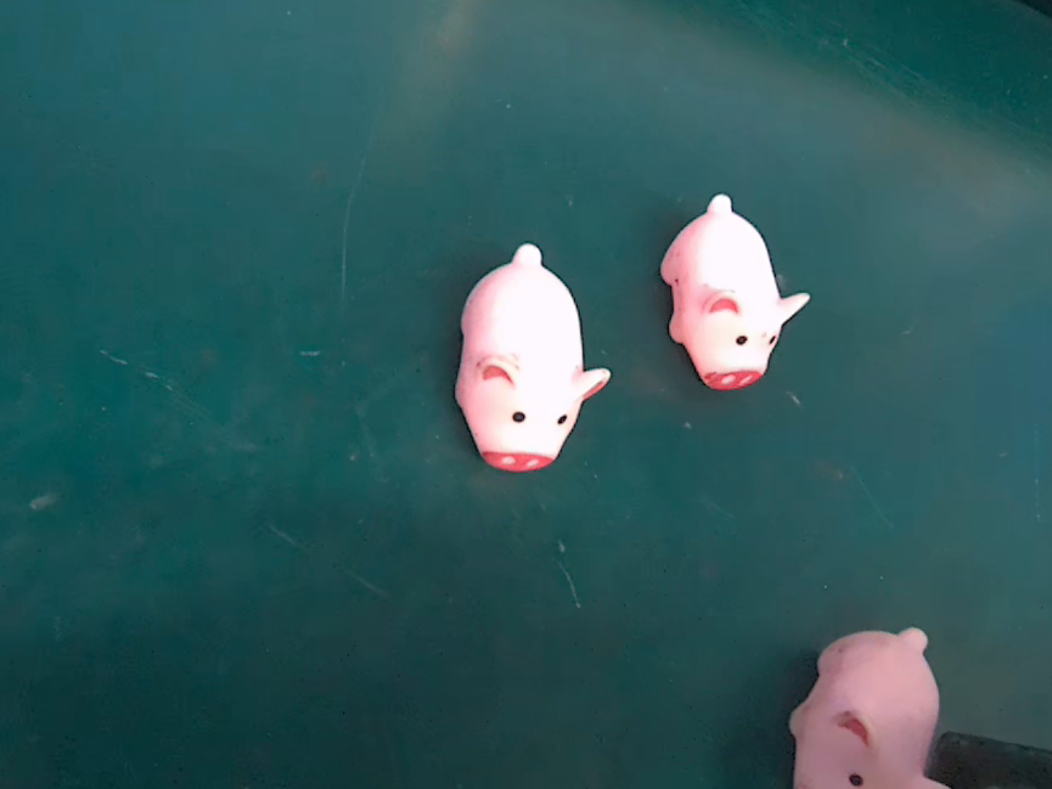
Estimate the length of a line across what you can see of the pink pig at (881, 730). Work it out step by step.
Physical size ~ 3.5 cm
Edge pixels: (797, 744), (937, 722)
Size in the image = sqrt((937 - 797)**2 + (744 - 722)**2) = 142 px
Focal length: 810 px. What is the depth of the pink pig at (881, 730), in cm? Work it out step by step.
Depth = focal length * physical size / size in the image = 810 * 3.5 / 142 = 20.0 cm
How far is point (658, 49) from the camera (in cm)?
28.5
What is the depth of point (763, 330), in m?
0.229
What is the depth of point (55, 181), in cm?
18.4
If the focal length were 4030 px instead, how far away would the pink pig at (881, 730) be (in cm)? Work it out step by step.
Depth = focal length * physical size / size in the image = 4030 * 3.5 / 142 = 99.3 cm
